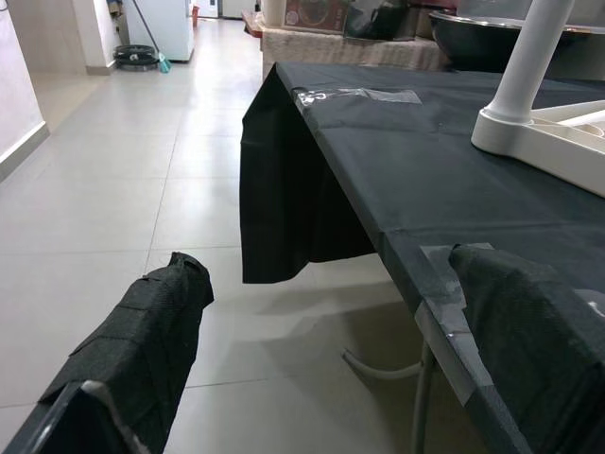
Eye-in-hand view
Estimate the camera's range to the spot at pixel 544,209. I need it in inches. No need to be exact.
13 inches.
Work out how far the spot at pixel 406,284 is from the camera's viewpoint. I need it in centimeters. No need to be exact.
24 centimeters.
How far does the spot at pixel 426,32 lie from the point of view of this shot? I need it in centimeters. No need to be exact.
120 centimeters.
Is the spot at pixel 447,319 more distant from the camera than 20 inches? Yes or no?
No.
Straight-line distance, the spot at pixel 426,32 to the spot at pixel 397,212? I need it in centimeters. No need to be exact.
111 centimeters.
